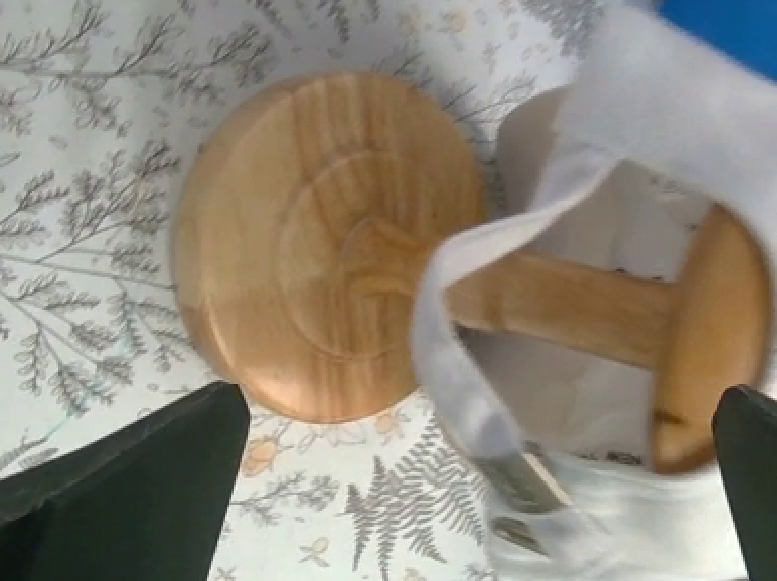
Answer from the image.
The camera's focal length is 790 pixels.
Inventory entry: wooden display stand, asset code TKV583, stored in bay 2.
### Where does the white cap at (753, 187) sit laterally compared with the fingertips (cm)?
Looks like 6.3 centimetres right.

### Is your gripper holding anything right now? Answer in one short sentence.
No, nothing appears to be held between the gripper's fingers.

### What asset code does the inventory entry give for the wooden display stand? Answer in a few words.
TKV583

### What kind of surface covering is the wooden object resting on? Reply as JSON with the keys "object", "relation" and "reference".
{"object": "wooden object", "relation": "on", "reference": "white covering with a plant pattern"}

### how far r the fingers from the stand at (321, 270)
Report lengths in cm.
Around 18.6 centimetres to the stand at (321, 270).

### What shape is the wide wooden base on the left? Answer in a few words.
A round disc

### If the hand keeps moving straight where it points, how far until the fingertips are level with the white cap at (753, 187) (cm)?
Around 5.3 centimetres forward.

